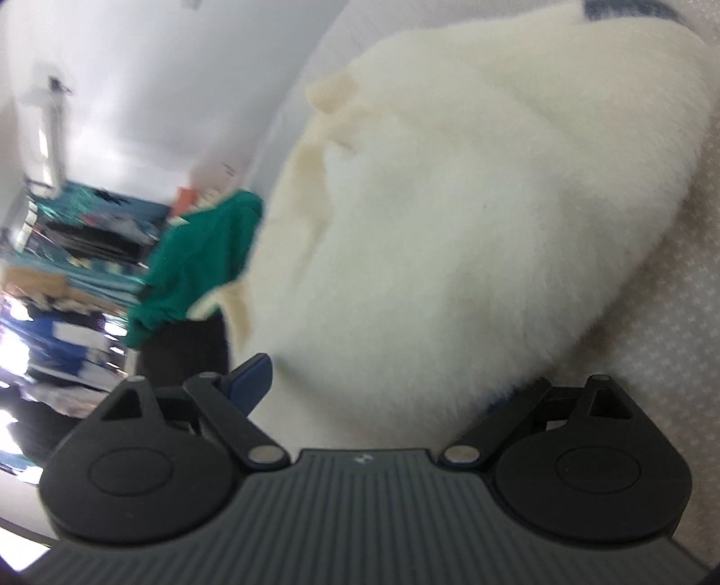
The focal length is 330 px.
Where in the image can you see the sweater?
(473, 224)

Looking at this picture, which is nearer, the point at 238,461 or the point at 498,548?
the point at 498,548

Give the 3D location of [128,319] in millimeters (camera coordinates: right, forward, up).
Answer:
(-471, 533, -81)

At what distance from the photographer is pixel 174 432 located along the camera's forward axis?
0.188 ft

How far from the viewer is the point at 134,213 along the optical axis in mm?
1522

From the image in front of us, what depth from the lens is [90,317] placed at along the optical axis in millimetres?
1085

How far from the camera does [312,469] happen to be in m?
0.053

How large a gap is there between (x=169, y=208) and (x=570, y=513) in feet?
7.848

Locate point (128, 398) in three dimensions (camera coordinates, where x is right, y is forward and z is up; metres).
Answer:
(-0.067, 0.071, -0.034)

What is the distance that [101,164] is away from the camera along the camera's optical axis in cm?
151.9

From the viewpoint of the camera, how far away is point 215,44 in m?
1.123

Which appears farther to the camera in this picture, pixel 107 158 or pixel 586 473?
pixel 107 158

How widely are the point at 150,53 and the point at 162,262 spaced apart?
4.382ft

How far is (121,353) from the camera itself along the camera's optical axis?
1.323 meters

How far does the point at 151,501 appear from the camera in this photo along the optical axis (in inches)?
1.47

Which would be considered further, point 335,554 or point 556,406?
point 556,406

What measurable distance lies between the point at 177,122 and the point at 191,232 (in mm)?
1324

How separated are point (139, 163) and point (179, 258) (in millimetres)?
1631
